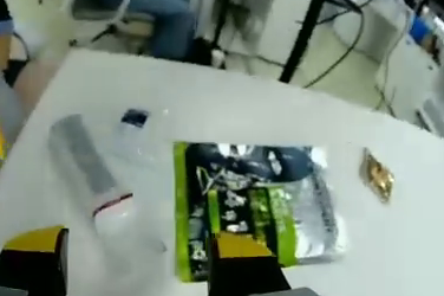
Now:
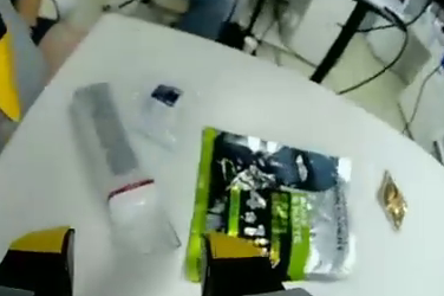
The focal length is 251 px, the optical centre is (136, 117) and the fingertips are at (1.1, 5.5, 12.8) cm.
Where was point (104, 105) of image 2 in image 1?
[79, 134]
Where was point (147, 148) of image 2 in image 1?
[122, 168]
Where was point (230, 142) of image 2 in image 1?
[204, 151]
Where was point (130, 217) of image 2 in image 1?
[115, 228]
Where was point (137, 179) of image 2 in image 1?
[117, 195]
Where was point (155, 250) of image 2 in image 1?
[142, 256]
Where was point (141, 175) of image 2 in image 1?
[120, 191]
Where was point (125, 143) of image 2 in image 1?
[102, 165]
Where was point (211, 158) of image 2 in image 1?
[185, 168]
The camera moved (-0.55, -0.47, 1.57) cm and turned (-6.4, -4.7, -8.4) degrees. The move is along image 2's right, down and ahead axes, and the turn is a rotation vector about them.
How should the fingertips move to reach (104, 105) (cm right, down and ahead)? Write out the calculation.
Match in image 1: (79, 134)
Lens distortion: small
With the camera's turn undone = (79, 134) rotated by (6.4, 4.7, 8.4) degrees = (100, 99)
Parallax in y = 99 - 105 = -6 px, too small to triangulate
Depth by eye ≈ 16.1 cm
Right of the camera = (x - centre x) · depth / focal length = (104 - 136) · 16.1 / 251 = -2.1 cm
Down from the camera = (y - centre y) · depth / focal length = (105 - 117) · 16.1 / 251 = -0.8 cm
Offset = (right, down, depth) - fingertips = (-2.1, -0.8, 16.1) - (1.1, 5.5, 12.8) = (-3.2, -6.3, 3.3) cm
Between the fingers? no
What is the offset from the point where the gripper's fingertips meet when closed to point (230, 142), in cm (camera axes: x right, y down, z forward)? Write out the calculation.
Match in image 1: (204, 151)
Lens distortion: too large to triangulate
Depth by eye ≈ 18.7 cm
Right of the camera ≈ 7.4 cm
Down from the camera ≈ 2.0 cm
Offset = (right, down, depth) - fingertips = (7.4, 2.0, 18.7) - (1.1, 5.5, 12.8) = (6.3, -3.5, 5.9) cm
Between the fingers? no
